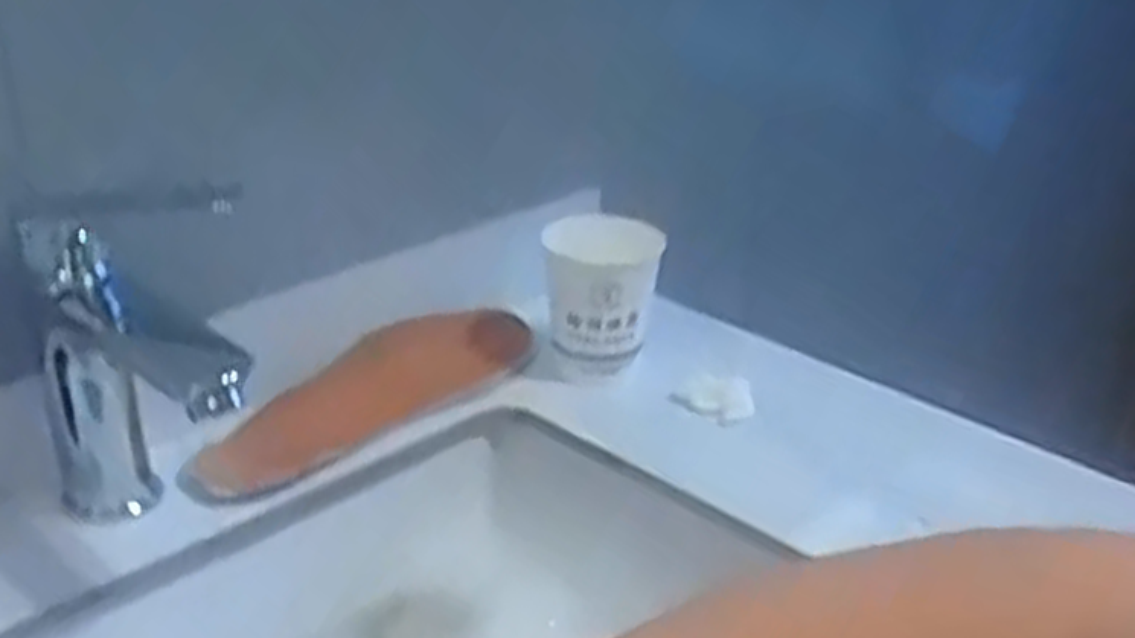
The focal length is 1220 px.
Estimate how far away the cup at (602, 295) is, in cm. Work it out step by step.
Edge pixels: (602, 213), (602, 377)
Physical span ≈ 10.0 cm
Span in the image = 377 - 213 = 164 px
Distance = focal length × physical span / span in the image = 1220 × 10.0 / 164 = 74.4 cm
